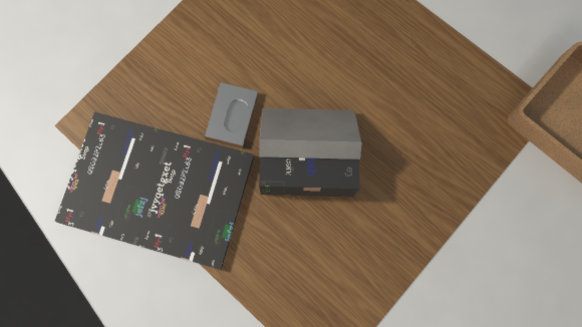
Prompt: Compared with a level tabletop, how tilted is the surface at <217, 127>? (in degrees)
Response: Approx. 0 degrees.

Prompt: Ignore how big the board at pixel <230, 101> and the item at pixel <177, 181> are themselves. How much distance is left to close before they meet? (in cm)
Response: Approx. 0.5 cm.

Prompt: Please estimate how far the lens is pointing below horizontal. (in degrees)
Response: Approx. 78 degrees.

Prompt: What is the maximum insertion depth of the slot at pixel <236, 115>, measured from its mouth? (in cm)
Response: Approx. 0.6 cm.

